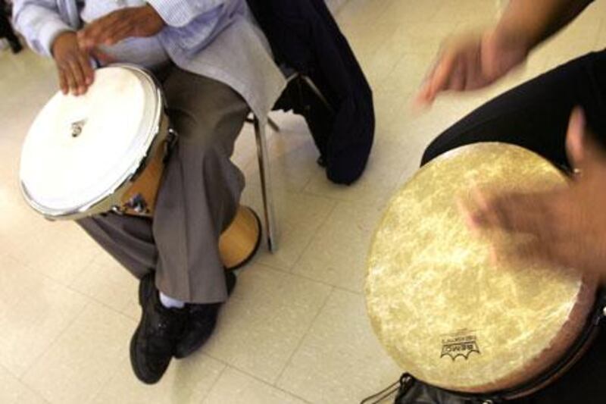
the conga drum at (110, 155) z distance from camera: 1.25 m
the black shoe on floor at (154, 334) width: 0.11 m
the black shoe on floor at (154, 334) distance from viewpoint: 1.52 m
the conga drum at (110, 155) - width: 0.33 m
